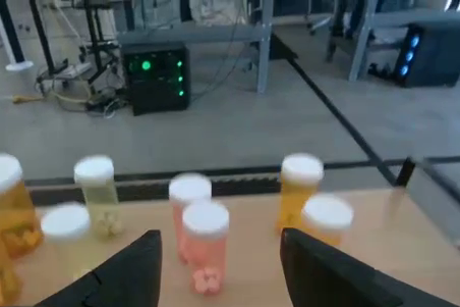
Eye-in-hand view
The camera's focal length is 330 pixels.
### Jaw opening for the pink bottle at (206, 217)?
around 24 mm

